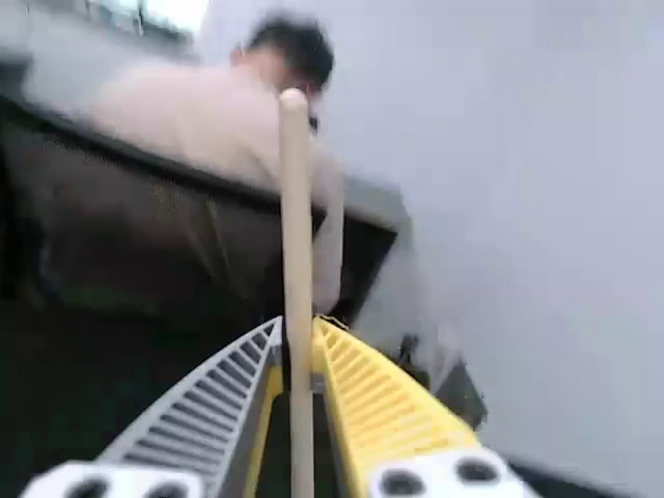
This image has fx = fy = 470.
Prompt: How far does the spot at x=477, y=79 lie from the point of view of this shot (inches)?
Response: I'd estimate 49.4 inches.

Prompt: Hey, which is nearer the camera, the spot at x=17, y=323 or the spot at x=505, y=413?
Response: Closer: the spot at x=17, y=323

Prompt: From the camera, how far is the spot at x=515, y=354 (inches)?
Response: I'd say 44.0 inches.

